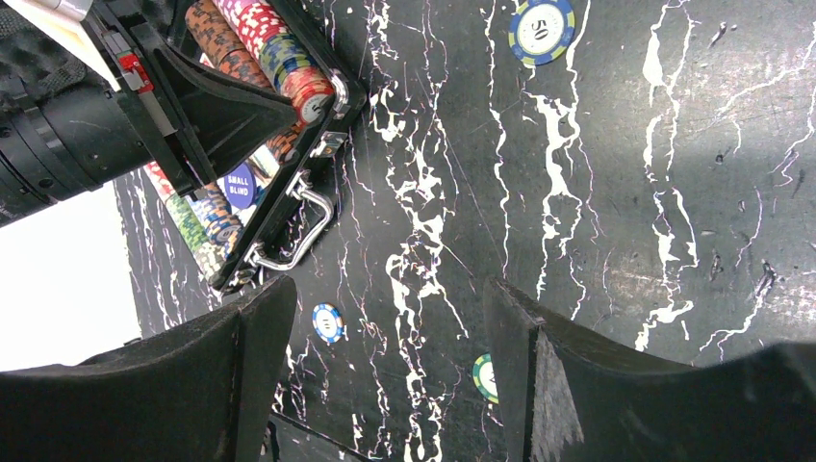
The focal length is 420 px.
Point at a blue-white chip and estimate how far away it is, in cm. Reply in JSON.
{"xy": [542, 24], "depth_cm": 24.7}
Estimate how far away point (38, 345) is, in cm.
64.0
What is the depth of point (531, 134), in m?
0.265
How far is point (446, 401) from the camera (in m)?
0.344
